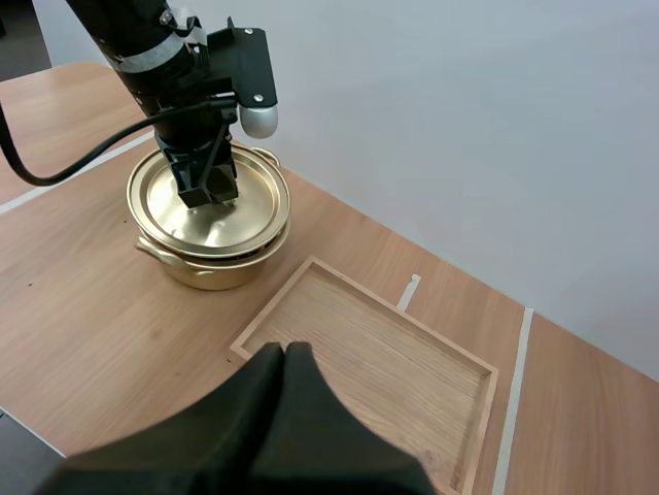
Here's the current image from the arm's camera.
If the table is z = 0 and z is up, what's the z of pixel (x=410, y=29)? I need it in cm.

Its height is 25.8 cm.

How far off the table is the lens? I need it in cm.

The camera is at 38.8 cm.

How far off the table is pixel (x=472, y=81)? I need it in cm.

Its height is 23.9 cm.

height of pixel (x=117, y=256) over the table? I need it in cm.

Its height is 0.0 cm.

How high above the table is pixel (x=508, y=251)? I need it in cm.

It's 6.9 cm up.

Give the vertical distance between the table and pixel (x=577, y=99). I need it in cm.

Its height is 26.7 cm.

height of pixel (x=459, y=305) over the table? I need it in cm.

Its height is 0.0 cm.

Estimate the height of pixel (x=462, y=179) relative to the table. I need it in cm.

Its height is 12.9 cm.

